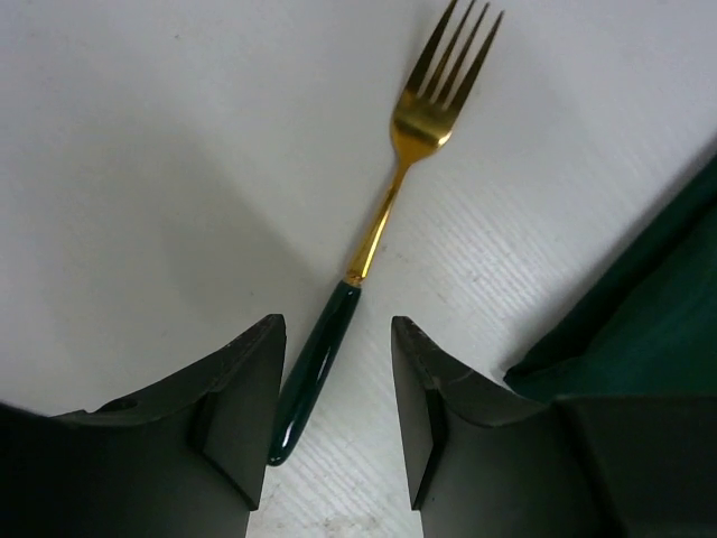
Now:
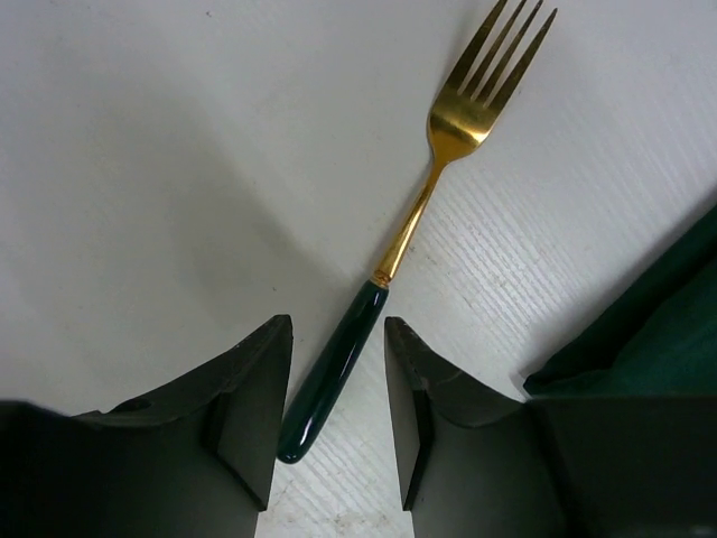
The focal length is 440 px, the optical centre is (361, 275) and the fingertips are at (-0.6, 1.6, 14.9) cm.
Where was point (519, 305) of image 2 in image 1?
[494, 299]
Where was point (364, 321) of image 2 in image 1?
[339, 321]
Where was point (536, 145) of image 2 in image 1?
[497, 142]
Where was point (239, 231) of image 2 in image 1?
[220, 236]
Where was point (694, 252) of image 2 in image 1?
[662, 239]
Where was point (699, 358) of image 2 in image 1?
[674, 343]
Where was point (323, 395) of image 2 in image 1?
[303, 395]
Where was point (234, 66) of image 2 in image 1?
[206, 83]
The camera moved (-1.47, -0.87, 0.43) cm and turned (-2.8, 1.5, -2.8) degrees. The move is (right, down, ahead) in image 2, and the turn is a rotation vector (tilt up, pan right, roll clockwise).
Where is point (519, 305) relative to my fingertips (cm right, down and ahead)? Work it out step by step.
In image 1: (494, 299)
Lens distortion: small
Corrected for the turn = (494, 299) rotated by (2.8, -1.5, 2.8) degrees = (481, 284)
Disparity in x = 481 − 519 = -38 px
Pixels from centre = 481 − 361 = 120 px
Depth = (focal length × move right − pixels from centre × move ahead) ÷ disparity = (440 × (-1.47) − 120 × 0.43) ÷ (-38) = (-646.8 − 51.6) ÷ (-38) = -698.4 ÷ (-38) = 18.4 cm
Right of the camera = (x − centre x) × depth ÷ focal length = (519 − 361) × 18.4 ÷ 440 = 6.6 cm
Down from the camera = (y − centre y) × depth ÷ focal length = (305 − 275) × 18.4 ÷ 440 = 1.3 cm
Offset = (right, down, depth) − fingertips = (6.6, 1.3, 18.4) − (-0.6, 1.6, 14.9) = (7.2, -0.3, 3.5) cm
Between the fingers? no
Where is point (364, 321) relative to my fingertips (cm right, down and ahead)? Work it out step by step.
In image 1: (339, 321)
Lens distortion: small
Corrected for the turn = (339, 321) rotated by (2.8, -1.5, 2.8) degrees = (326, 298)
Disparity in x = 326 − 364 = -38 px
Pixels from centre = 326 − 361 = -35 px
Depth = (focal length × move right − pixels from centre × move ahead) ÷ disparity = (440 × (-1.47) − (-35) × 0.43) ÷ (-38) = (-646.8 − (-15.05)) ÷ (-38) = -631.75 ÷ (-38) = 16.6 cm
Right of the camera = (x − centre x) × depth ÷ focal length = (364 − 361) × 16.6 ÷ 440 = 0.1 cm
Down from the camera = (y − centre y) × depth ÷ focal length = (321 − 275) × 16.6 ÷ 440 = 1.7 cm
Offset = (right, down, depth) − fingertips = (0.1, 1.7, 16.6) − (-0.6, 1.6, 14.9) = (0.7, 0.1, 1.7) cm
Between the fingers? maybe
